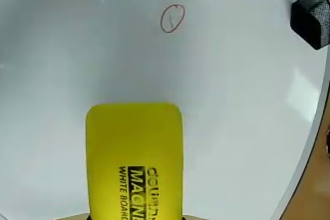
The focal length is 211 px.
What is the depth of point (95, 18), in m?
0.238
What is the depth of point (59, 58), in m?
0.234
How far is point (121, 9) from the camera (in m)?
0.239
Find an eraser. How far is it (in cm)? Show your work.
Location: (134, 153)
Edge pixels: (88, 198), (183, 198)
Size in the image = 183 − 88 = 95 px
True size ≈ 4.5 cm
Depth = focal length × true size ÷ size in the image = 211 × 4.5 ÷ 95 = 10.0 cm
